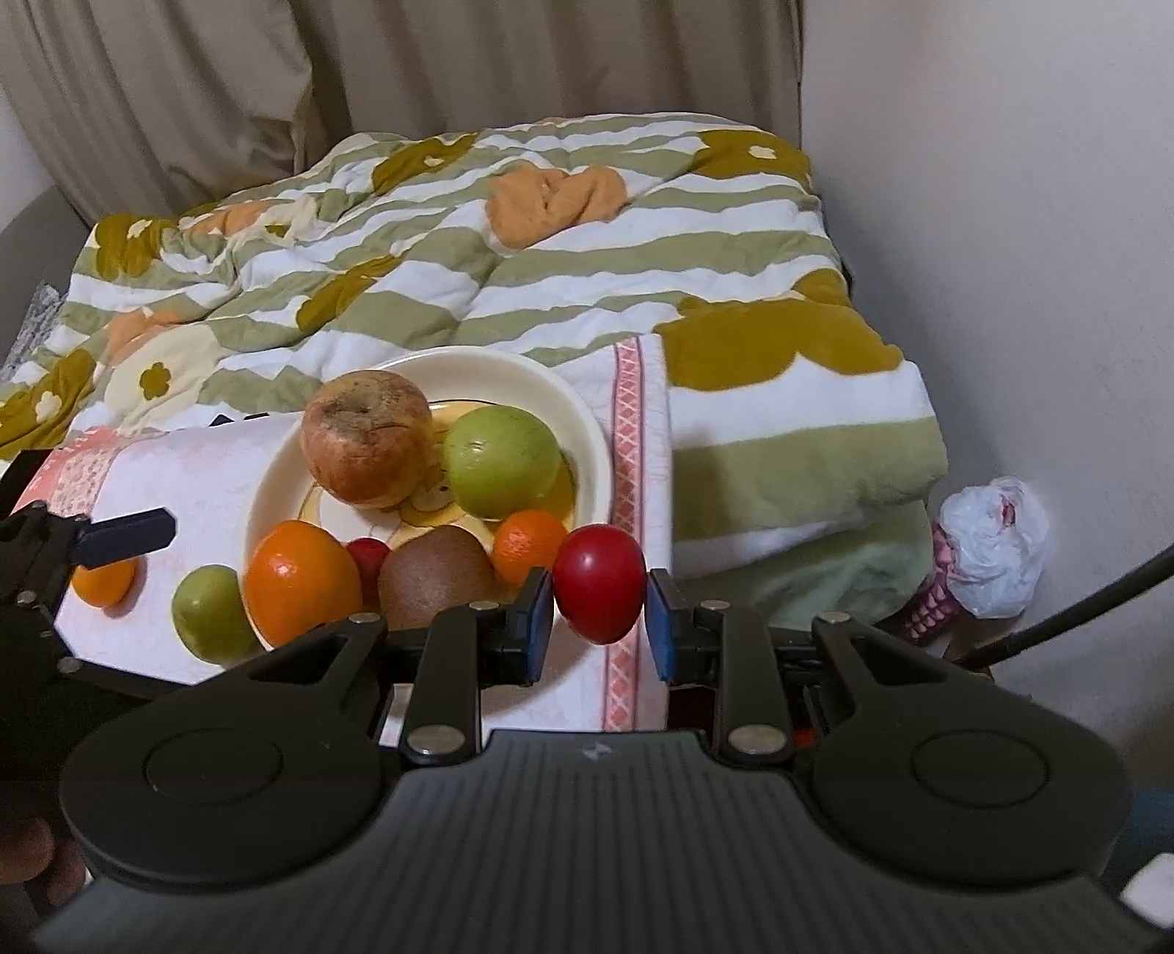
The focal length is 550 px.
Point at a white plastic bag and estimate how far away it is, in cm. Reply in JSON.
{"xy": [996, 525], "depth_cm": 48.3}
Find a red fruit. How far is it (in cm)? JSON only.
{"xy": [596, 574], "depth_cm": 13.2}
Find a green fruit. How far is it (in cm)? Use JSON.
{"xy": [503, 459], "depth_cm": 23.7}
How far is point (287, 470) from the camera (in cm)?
28.4
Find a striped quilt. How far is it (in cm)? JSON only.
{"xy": [552, 240], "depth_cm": 76.7}
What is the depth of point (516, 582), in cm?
22.3
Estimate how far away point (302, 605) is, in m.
0.190
